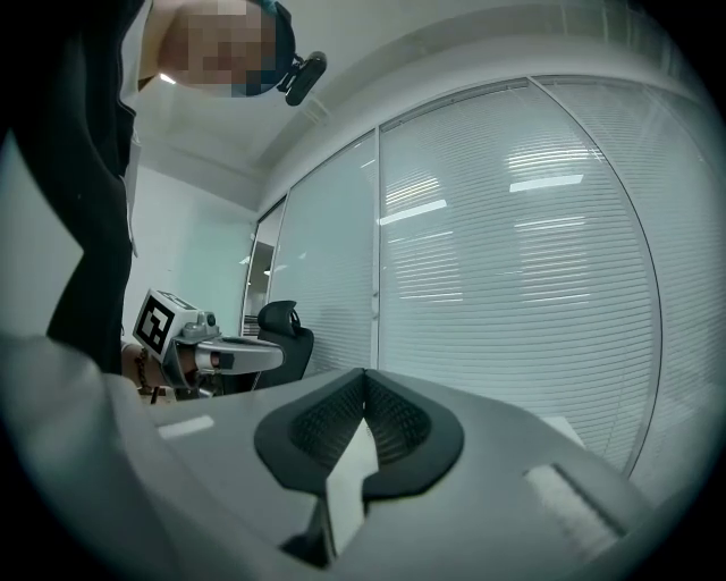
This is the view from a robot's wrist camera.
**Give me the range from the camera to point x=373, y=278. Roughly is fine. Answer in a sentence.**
The depth of point x=373, y=278 is 77 cm.

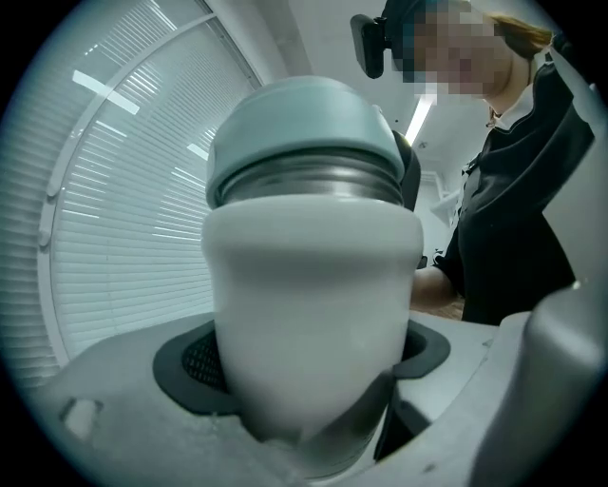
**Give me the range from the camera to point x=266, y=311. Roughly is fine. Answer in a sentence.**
The depth of point x=266, y=311 is 6 cm.

